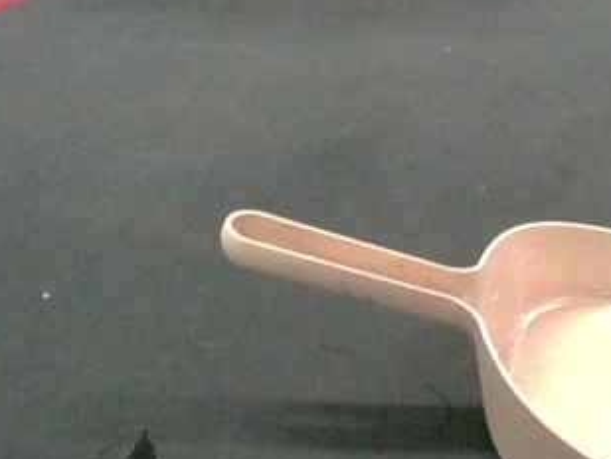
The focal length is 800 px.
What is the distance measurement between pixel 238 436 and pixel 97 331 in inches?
5.05

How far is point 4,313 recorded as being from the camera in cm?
51.1

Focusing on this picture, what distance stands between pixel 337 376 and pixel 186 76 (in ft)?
2.056

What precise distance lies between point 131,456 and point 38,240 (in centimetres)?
53.0

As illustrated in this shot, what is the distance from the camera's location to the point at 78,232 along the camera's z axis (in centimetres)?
60.8

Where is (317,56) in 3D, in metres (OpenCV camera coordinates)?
(0.019, -0.225, 1.065)

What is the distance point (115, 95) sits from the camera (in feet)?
3.013

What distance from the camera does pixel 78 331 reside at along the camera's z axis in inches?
19.18

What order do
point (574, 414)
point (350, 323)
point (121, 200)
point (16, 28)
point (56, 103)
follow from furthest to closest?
point (16, 28), point (56, 103), point (121, 200), point (350, 323), point (574, 414)

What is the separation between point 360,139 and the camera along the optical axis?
775 millimetres

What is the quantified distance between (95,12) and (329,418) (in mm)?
1005

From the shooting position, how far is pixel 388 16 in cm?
125.2

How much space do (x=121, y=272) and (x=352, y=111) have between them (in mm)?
378

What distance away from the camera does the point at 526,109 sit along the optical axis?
32.76 inches

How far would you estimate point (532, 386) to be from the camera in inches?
15.78

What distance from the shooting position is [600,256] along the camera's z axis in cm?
47.5

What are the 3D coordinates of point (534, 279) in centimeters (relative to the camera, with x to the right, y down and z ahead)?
(13.4, 3.0, 45.3)

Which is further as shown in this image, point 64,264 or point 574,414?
point 64,264

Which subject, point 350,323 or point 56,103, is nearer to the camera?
point 350,323

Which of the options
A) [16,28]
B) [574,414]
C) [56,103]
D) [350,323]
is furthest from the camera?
[16,28]

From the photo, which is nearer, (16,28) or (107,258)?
(107,258)

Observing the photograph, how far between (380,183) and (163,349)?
275 millimetres

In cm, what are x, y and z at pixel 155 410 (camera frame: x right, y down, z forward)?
(-7.5, 9.3, 41.9)
